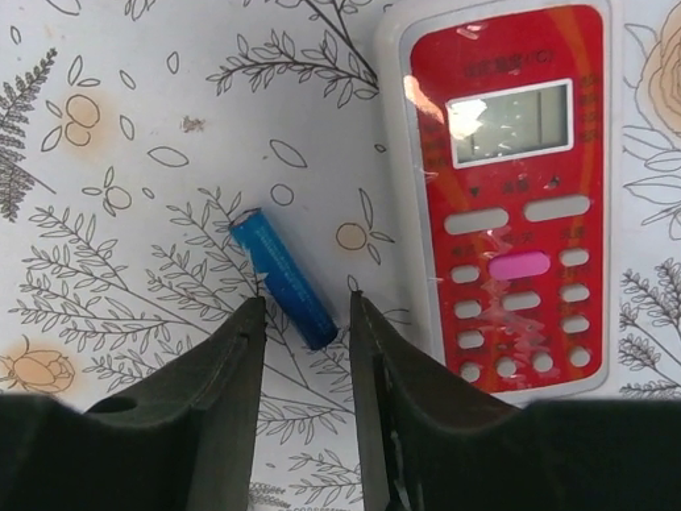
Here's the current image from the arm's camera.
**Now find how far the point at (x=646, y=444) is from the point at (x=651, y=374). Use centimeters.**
15.3 centimeters

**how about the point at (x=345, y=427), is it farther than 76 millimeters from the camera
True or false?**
true

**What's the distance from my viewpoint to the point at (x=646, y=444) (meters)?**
0.034 meters

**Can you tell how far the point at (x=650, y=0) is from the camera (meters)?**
0.125 meters

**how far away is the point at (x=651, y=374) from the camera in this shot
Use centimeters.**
16.4 centimeters

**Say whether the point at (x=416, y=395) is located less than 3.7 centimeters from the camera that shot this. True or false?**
false

